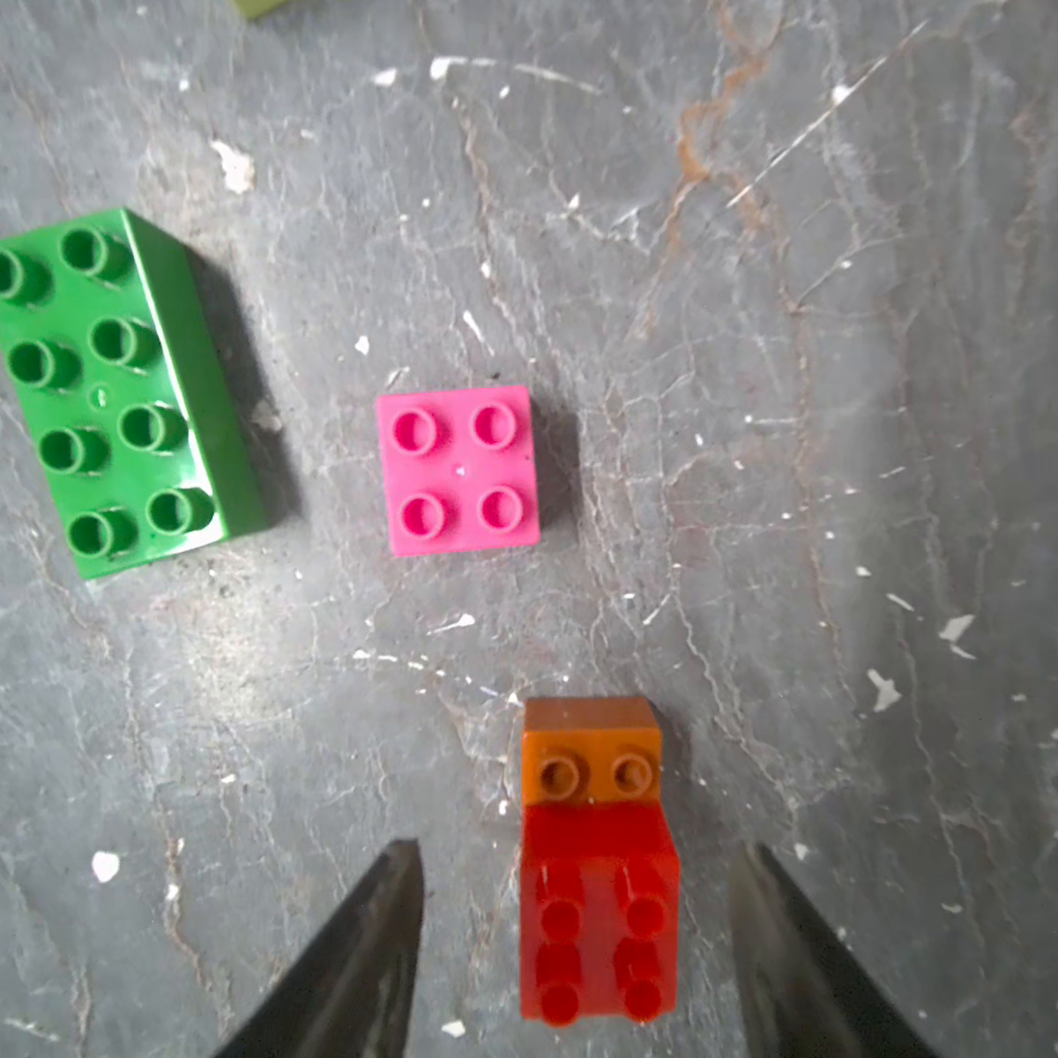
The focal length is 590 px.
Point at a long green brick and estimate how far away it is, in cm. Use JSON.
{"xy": [89, 295], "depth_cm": 11.7}
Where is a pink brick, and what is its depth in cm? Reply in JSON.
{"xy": [459, 435], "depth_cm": 12.5}
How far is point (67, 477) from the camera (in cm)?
12.0
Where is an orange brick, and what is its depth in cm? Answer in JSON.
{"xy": [589, 740], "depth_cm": 13.3}
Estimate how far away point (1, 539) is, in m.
0.139
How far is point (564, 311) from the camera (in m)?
0.142
